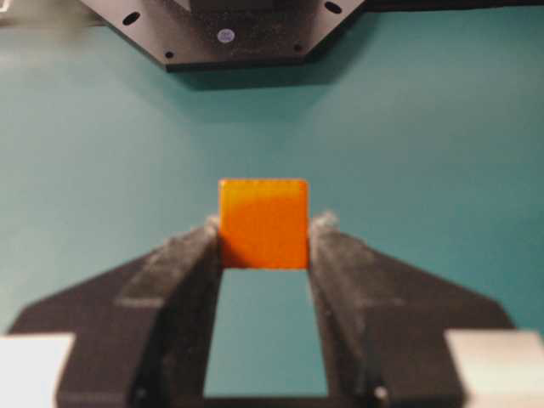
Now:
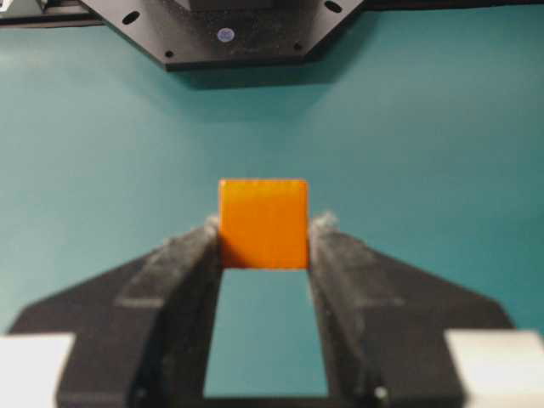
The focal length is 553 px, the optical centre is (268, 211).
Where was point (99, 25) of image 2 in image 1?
[100, 26]
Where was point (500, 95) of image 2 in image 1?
[500, 96]
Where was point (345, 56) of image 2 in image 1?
[345, 57]
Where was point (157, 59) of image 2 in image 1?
[157, 59]
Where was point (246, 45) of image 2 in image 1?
[246, 46]
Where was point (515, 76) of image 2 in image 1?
[515, 77]
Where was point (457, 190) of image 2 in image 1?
[457, 191]
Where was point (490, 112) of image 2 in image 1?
[490, 113]
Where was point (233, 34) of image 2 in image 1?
[233, 35]
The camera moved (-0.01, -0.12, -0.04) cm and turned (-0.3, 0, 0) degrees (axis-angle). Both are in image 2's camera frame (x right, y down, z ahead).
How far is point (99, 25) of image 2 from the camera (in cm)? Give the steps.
Match in image 1: (100, 26)
Lens distortion: small
Without the rotation = (100, 26) rotated by (0.3, 0, 0) degrees = (100, 23)
Disparity in y = 23 - 25 = -2 px, too small to triangulate
Depth by eye ≈ 34.6 cm
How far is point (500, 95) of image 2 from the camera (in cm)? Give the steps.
Match in image 1: (500, 96)
Lens distortion: small
Without the rotation = (500, 96) rotated by (0.3, 0, 0) degrees = (500, 93)
Disparity in y = 93 - 95 = -2 px, too small to triangulate
Depth by eye ≈ 32.1 cm
